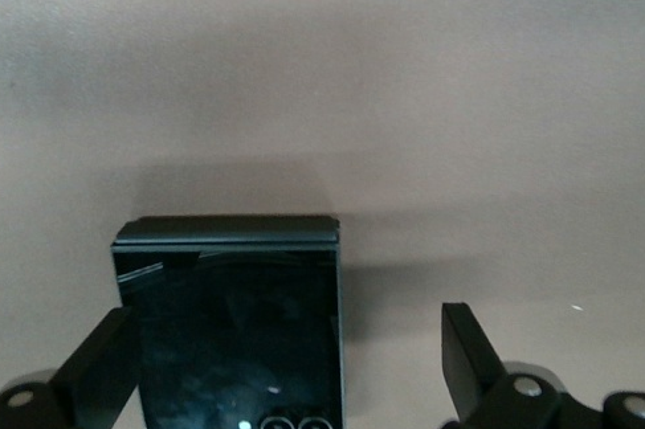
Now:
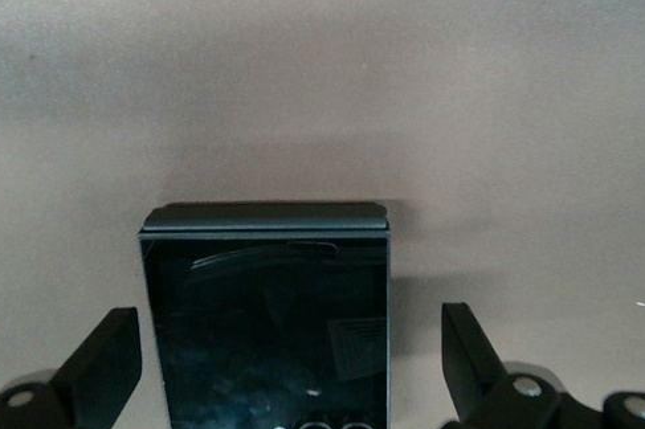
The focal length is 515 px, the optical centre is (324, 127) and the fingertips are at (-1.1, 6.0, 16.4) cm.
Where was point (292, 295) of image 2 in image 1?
[252, 301]
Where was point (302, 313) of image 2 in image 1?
[262, 317]
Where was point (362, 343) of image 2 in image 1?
[316, 344]
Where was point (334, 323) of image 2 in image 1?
[291, 326]
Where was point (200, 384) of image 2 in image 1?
[171, 383]
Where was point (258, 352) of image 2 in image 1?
[223, 353]
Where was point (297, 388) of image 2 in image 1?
[259, 386]
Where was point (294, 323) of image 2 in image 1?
[254, 326]
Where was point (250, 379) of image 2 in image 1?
[216, 378]
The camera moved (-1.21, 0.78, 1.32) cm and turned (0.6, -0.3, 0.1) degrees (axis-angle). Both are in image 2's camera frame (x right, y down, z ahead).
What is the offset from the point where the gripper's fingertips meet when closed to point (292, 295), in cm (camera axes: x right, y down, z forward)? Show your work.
Match in image 1: (252, 301)
Lens distortion: small
Corrected for the turn = (252, 301) rotated by (-0.6, 0.3, -0.1) degrees = (255, 307)
Disparity in x = 255 - 292 = -37 px
Pixels from centre = 255 - 324 = -69 px
Depth = (focal length * move right - pixels from centre * move ahead) / disparity = (515 * (-1.21) - (-69) * 1.32) / (-37) = (-623.15 - (-91.08)) / (-37) = -532.07 / (-37) = 14.4 cm
Right of the camera = (x - centre x) * depth / focal length = (292 - 324) * 14.4 / 515 = -0.9 cm
Down from the camera = (y - centre y) * depth / focal length = (295 - 127) * 14.4 / 515 = 4.7 cm
From the fingertips = (right, down, depth) - fingertips = (-0.9, 4.7, 14.4) - (-1.1, 6.0, 16.4) = (0.2, -1.3, -2.0) cm
Would the fingertips close on that exact spot? maybe
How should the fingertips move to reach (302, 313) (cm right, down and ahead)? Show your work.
Match in image 1: (262, 317)
Lens distortion: small
Corrected for the turn = (262, 317) rotated by (-0.6, 0.3, -0.1) degrees = (265, 323)
Disparity in x = 265 - 302 = -37 px
Pixels from centre = 265 - 324 = -59 px
Depth = (focal length * move right - pixels from centre * move ahead) / disparity = (515 * (-1.21) - (-59) * 1.32) / (-37) = (-623.15 - (-77.88)) / (-37) = -545.27 / (-37) = 14.7 cm
Right of the camera = (x - centre x) * depth / focal length = (302 - 324) * 14.7 / 515 = -0.6 cm
Down from the camera = (y - centre y) * depth / focal length = (313 - 127) * 14.7 / 515 = 5.3 cm
From the fingertips = (right, down, depth) - fingertips = (-0.6, 5.3, 14.7) - (-1.1, 6.0, 16.4) = (0.5, -0.7, -1.7) cm
Would the fingertips close on that exact spot? yes
